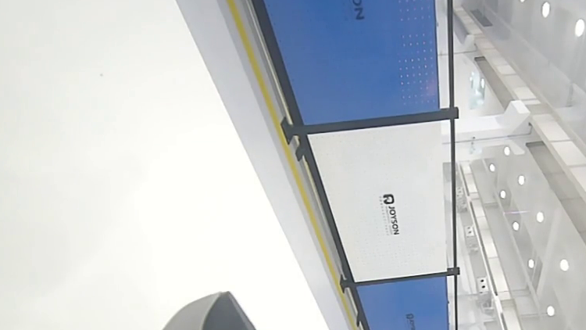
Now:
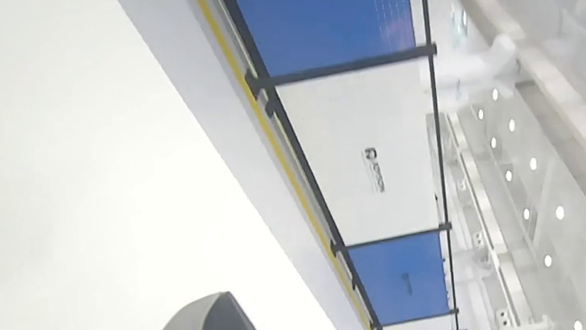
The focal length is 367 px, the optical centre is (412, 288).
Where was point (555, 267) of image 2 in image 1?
[558, 317]
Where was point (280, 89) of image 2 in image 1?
[312, 137]
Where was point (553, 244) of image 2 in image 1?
[556, 295]
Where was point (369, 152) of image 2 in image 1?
[387, 197]
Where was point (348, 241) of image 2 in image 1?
[357, 278]
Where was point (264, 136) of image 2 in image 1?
[292, 177]
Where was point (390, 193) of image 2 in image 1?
[402, 236]
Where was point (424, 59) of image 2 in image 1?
[446, 122]
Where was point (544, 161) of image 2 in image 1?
[551, 215]
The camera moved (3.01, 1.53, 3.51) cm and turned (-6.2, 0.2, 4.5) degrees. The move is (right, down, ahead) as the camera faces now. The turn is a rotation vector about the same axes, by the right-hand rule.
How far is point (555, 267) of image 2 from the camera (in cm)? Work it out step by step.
In image 1: (558, 317)
Lens distortion: small
Without the rotation = (558, 317) rotated by (6.2, -0.2, -4.5) degrees = (557, 266)
Disparity in x = 557 − 555 = 2 px, too small to triangulate
Estimated depth ≈ 490.0 cm
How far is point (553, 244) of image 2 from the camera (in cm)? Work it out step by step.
In image 1: (556, 295)
Lens distortion: small
Without the rotation = (556, 295) rotated by (6.2, -0.2, -4.5) degrees = (554, 244)
Disparity in x = 554 − 553 = 1 px, too small to triangulate
Estimated depth ≈ 472.8 cm
